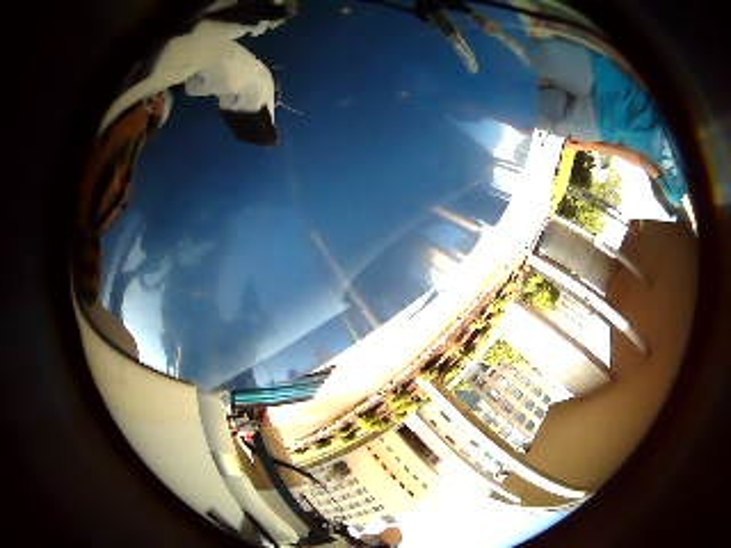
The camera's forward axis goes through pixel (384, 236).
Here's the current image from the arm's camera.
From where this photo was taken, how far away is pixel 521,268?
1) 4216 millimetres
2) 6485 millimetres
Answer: 2
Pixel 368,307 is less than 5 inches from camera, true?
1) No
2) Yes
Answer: 1
